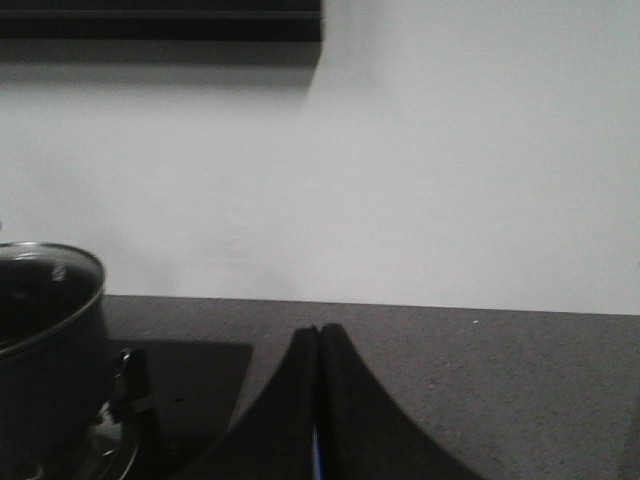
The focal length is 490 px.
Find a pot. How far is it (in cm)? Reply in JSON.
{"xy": [56, 374], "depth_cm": 29.6}
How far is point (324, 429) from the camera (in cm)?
8.9
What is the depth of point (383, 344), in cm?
52.6
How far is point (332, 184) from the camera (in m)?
0.555
